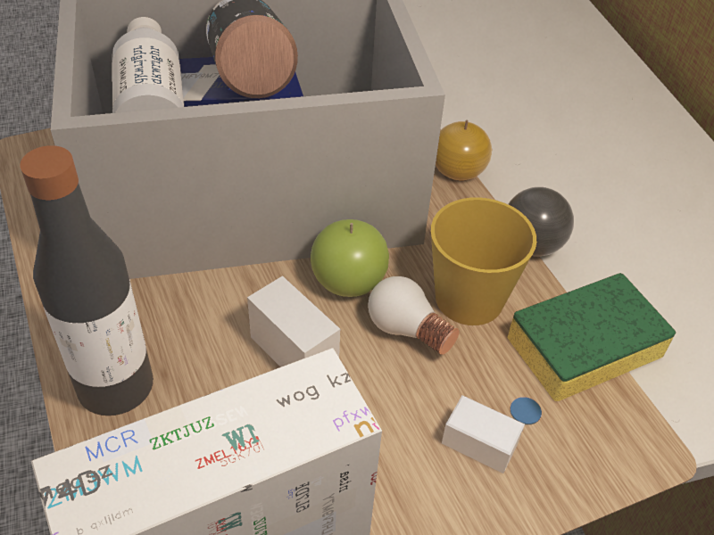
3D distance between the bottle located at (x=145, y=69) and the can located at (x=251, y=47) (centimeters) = 8.6
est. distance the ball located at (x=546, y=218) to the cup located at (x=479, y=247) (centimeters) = 6.4
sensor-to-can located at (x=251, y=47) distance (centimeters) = 65.4
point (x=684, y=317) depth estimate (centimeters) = 73.4
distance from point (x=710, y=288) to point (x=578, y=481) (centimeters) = 25.4
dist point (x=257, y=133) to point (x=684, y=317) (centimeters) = 40.7
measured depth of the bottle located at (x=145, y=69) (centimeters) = 65.8
